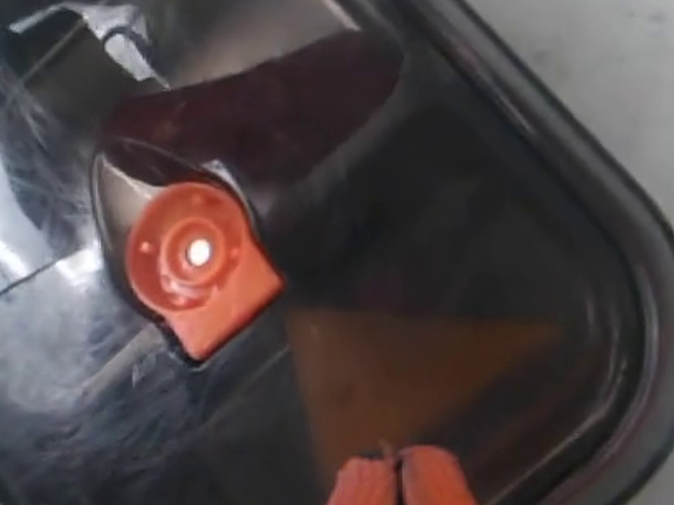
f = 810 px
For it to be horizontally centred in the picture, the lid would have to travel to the right.
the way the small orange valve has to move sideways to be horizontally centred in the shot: right.
